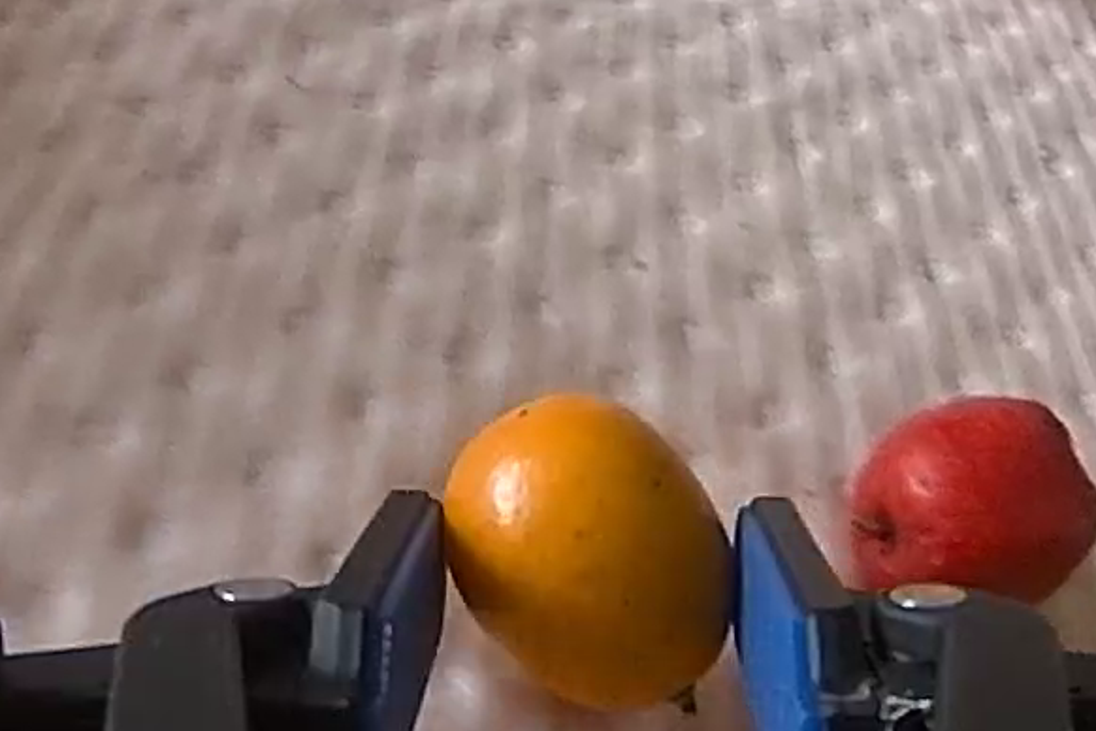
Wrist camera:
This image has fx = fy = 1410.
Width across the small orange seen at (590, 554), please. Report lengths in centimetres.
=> Roughly 2.8 centimetres
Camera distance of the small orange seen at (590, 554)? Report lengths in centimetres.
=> Roughly 14.4 centimetres
